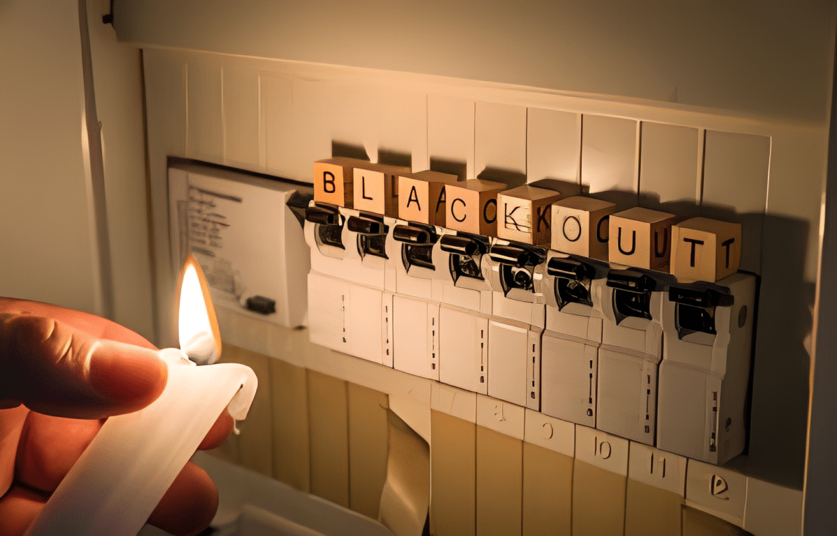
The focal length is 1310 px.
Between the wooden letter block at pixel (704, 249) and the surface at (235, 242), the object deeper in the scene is the surface at (235, 242).
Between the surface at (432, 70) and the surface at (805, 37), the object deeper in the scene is the surface at (432, 70).
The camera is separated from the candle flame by 33.9 centimeters.
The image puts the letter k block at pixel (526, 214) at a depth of 36.7 centimeters.
